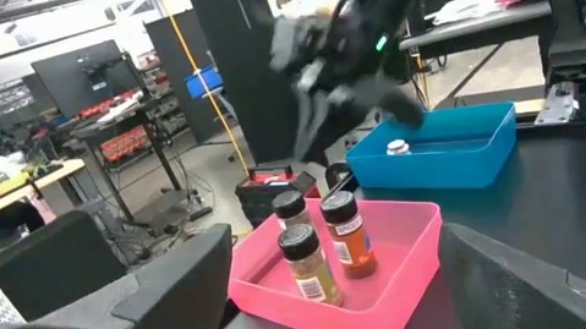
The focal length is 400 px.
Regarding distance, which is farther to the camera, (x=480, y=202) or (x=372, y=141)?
(x=372, y=141)

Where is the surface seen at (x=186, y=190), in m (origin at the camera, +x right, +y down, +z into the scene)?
(-0.957, 0.233, 3.593)

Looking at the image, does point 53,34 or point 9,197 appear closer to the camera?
point 9,197

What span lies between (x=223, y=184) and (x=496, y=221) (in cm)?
340.6

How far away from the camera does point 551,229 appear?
452mm

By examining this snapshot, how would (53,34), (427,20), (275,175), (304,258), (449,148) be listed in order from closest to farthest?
1. (304,258)
2. (449,148)
3. (427,20)
4. (275,175)
5. (53,34)

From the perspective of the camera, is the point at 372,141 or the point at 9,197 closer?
the point at 372,141

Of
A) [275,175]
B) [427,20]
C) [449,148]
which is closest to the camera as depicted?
[449,148]

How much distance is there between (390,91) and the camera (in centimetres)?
31.4

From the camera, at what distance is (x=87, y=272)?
2434 mm

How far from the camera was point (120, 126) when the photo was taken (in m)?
3.27

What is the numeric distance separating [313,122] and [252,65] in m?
2.93

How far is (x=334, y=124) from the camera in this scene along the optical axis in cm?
38.7

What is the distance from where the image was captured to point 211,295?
88 mm

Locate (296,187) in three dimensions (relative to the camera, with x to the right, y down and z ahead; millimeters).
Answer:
(21, 123, 2098)

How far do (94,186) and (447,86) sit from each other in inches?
121.18

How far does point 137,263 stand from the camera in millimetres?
2896

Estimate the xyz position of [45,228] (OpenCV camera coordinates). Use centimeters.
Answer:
(-147.9, 38.2, 238.0)

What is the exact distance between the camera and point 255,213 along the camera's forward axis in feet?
7.96

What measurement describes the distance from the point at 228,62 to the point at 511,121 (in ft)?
9.90

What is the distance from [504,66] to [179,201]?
315.4 cm

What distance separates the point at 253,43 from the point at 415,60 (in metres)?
2.09

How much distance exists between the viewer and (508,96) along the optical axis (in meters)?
2.95
